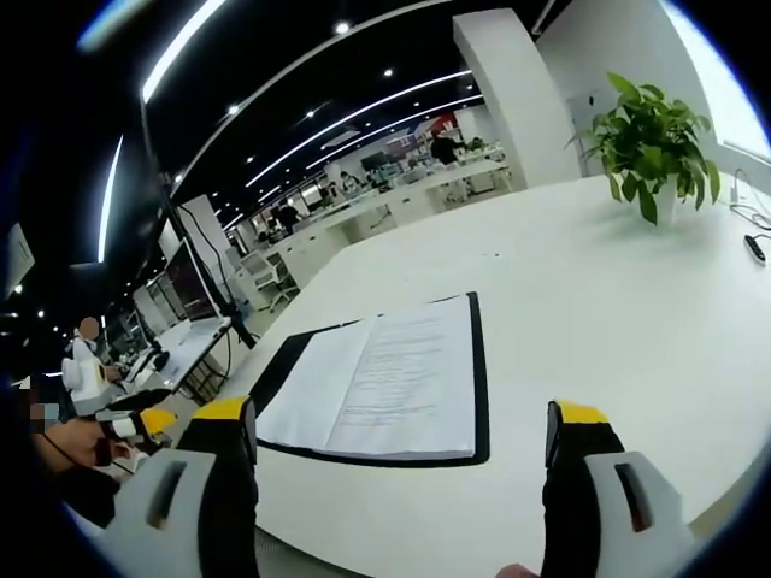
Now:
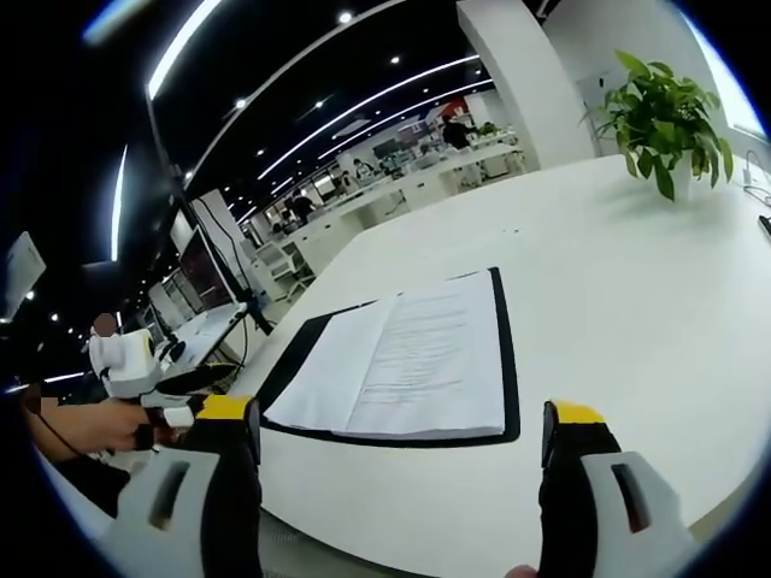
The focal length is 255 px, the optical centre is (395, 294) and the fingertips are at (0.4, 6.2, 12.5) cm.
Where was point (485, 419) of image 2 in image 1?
[456, 443]
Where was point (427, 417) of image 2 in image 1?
[402, 439]
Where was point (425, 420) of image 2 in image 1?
[400, 442]
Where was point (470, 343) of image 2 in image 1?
[445, 368]
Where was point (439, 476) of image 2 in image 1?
[413, 494]
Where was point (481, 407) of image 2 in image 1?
[452, 431]
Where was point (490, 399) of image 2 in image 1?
[462, 423]
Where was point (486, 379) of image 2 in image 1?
[458, 404]
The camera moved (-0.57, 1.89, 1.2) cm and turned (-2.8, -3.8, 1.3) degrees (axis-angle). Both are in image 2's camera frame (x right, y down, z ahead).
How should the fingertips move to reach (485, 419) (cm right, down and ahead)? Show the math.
In image 1: (456, 443)
Lens distortion: too large to triangulate
Depth: about 21.2 cm
Right of the camera: about 8.6 cm
Down from the camera: about 12.0 cm
From the fingertips = (right, down, depth) - fingertips = (8.6, 12.0, 21.2) - (0.4, 6.2, 12.5) = (8.2, 5.8, 8.7) cm
Between the fingers? no
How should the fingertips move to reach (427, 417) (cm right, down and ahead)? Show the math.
In image 1: (402, 439)
Lens distortion: too large to triangulate
Depth: about 24.7 cm
Right of the camera: about 3.3 cm
Down from the camera: about 13.1 cm
From the fingertips = (right, down, depth) - fingertips = (3.3, 13.1, 24.7) - (0.4, 6.2, 12.5) = (2.9, 6.9, 12.2) cm
Between the fingers? no
